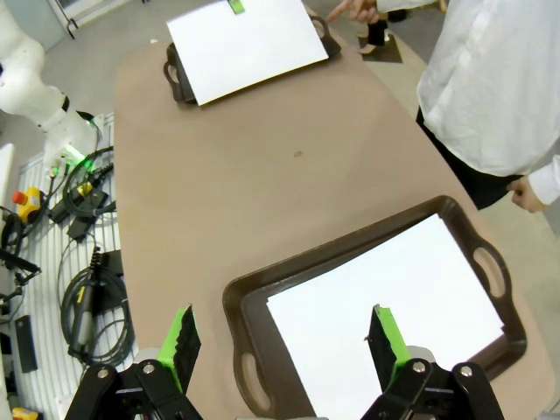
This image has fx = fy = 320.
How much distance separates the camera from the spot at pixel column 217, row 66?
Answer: 23.9 inches.
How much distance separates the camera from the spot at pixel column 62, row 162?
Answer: 29.6 inches.
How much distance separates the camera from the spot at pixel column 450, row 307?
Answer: 15.8 inches.
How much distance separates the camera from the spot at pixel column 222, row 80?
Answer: 24.3 inches.
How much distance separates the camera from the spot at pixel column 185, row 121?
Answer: 24.7 inches.
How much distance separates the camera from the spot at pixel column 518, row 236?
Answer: 50.7 inches.
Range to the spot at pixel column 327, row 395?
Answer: 14.7 inches.
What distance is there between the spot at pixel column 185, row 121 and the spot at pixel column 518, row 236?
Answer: 62.4 inches.
